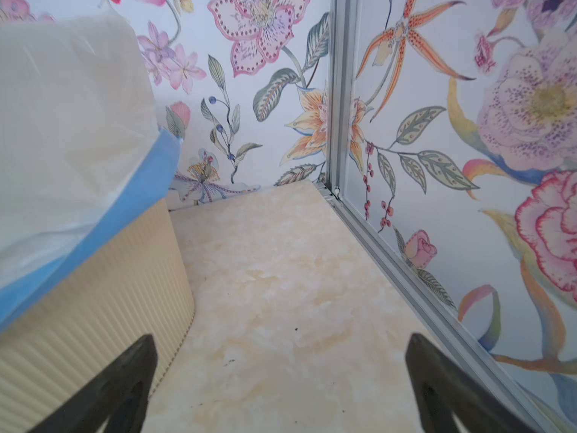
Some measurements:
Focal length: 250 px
Prompt: Identify whichever of the spot at (373,192) and the spot at (248,19) lies farther from the camera.
Response: spot at (373,192)

Prompt: Can you measure the spot at (463,381) to the spot at (373,192)? [millimetres] A rough figure will do. Leave out the unit.
Response: 450

Prompt: What distance is there between the spot at (187,410) and the spot at (105,122)? [millimetres] A rough figure will do. Leave out the unit.
Response: 257

Prompt: quick check: the spot at (187,410) or the spot at (221,172) closer to cam?
Response: spot at (187,410)

